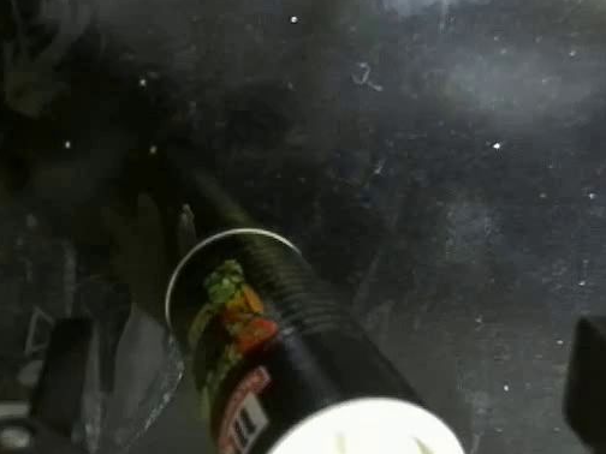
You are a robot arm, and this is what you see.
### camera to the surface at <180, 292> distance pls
0.210 m

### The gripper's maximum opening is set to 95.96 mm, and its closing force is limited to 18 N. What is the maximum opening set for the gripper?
95.96 mm

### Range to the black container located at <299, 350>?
0.167 m

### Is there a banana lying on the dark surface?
No, there is no banana visible on the dark surface.

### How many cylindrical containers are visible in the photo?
There is one cylindrical container visible.

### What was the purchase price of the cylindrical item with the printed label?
The price of the cylindrical item cannot be determined from the photo.

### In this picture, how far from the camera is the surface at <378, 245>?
0.237 m

